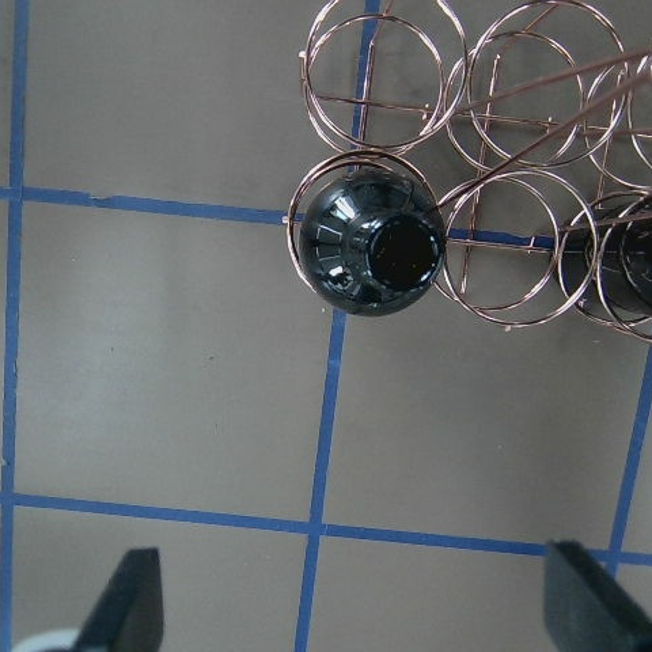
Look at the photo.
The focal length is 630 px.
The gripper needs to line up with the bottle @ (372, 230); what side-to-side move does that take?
Right 1.1 cm
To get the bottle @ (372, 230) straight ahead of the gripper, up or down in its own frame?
Up
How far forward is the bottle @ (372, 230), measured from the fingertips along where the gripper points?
5.7 cm
